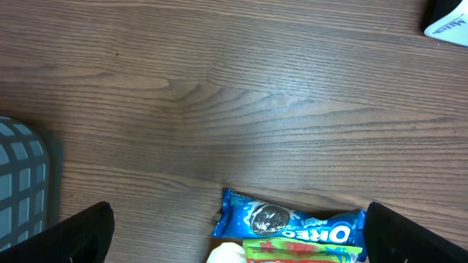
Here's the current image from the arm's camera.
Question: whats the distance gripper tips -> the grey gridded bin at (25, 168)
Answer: approx 9.9 in

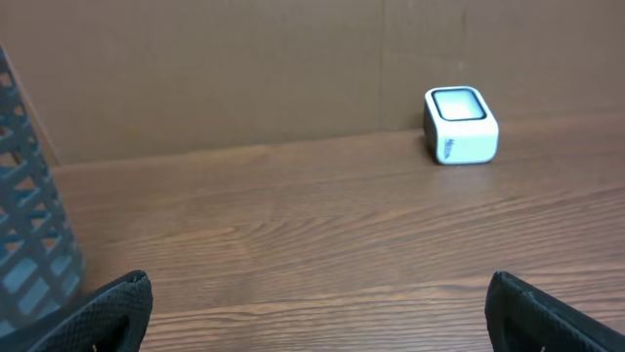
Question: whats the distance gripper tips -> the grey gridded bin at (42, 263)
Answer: approx 10.1 in

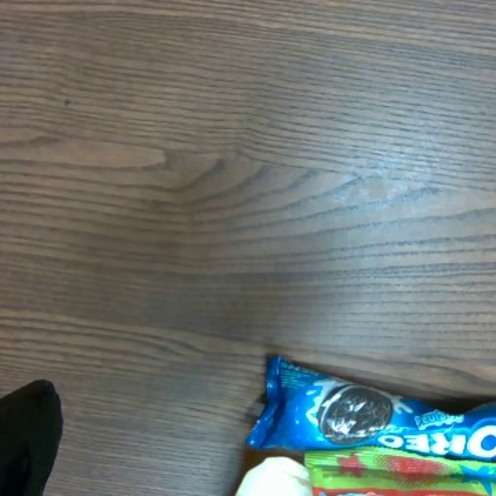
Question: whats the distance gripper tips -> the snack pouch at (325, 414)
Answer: approx 7.7 in

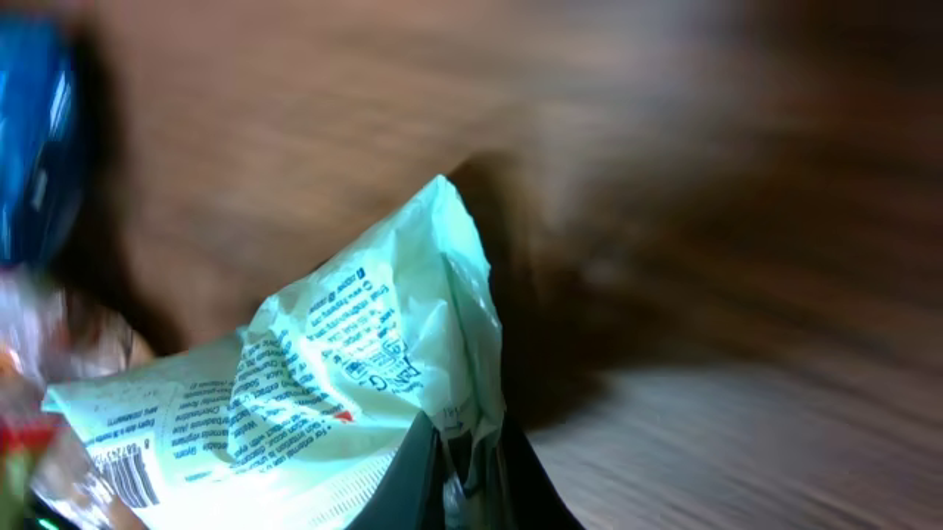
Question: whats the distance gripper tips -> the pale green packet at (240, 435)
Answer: approx 1.8 in

